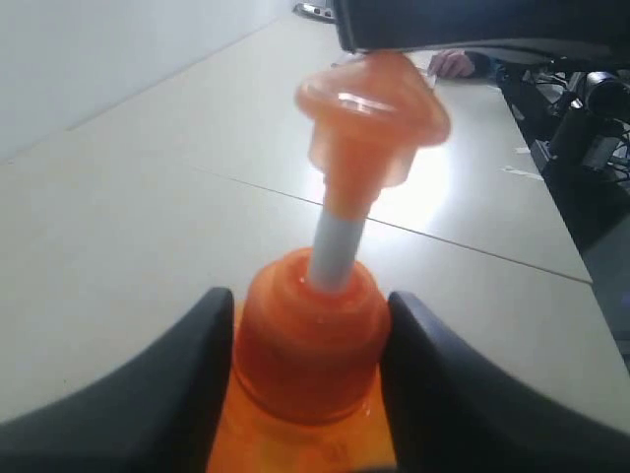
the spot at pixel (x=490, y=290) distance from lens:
483 millimeters.
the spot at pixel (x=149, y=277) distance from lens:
413 millimeters.
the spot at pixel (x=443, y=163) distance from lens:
707 millimeters.
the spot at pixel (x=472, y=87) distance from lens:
1063 millimeters.
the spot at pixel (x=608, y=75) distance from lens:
655 millimeters.
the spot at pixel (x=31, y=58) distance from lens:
518 millimeters.
